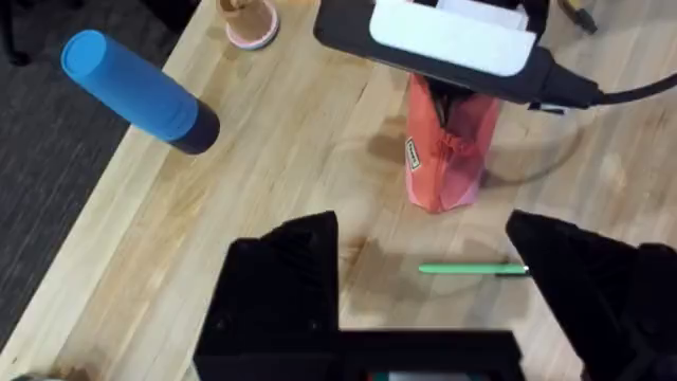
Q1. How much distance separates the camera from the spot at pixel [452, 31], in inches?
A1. 8.1 in, roughly.

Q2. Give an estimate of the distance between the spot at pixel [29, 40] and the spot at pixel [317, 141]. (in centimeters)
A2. About 218.1 cm apart.

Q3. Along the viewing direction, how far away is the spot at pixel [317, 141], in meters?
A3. Maybe 0.518 m.

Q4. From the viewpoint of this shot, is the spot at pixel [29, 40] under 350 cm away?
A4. Yes

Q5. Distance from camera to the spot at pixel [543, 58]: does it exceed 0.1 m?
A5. Yes

